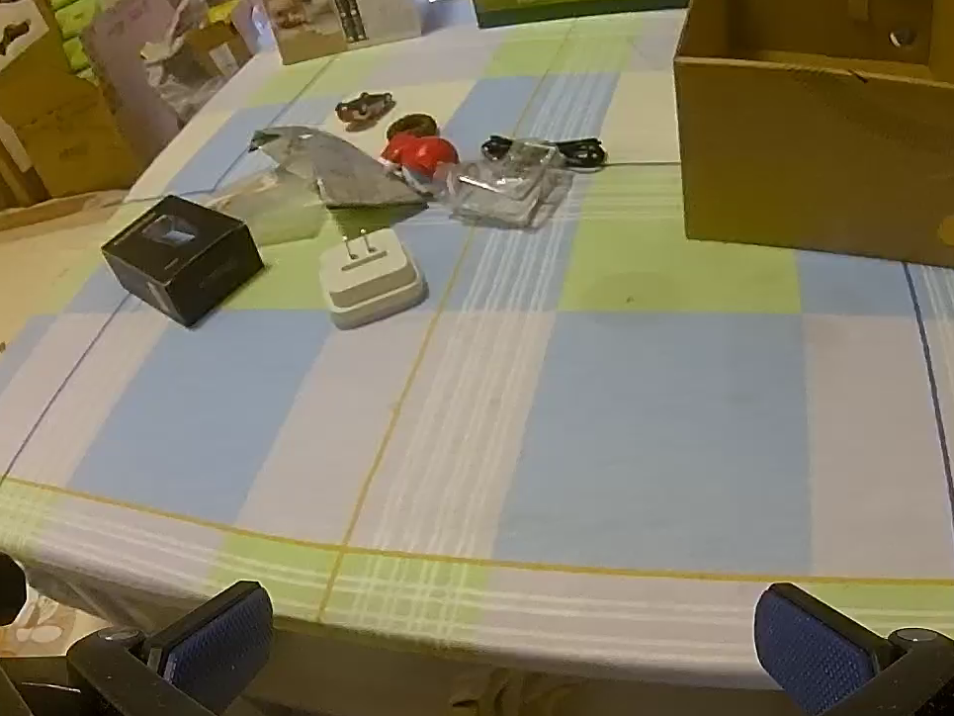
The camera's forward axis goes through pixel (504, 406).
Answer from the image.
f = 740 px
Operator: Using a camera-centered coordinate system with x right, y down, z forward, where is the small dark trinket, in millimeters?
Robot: (-143, -291, 653)
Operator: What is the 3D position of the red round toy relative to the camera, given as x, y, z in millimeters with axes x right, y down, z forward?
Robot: (-73, -200, 542)
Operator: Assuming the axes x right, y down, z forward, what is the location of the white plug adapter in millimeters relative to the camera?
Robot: (-90, -83, 455)
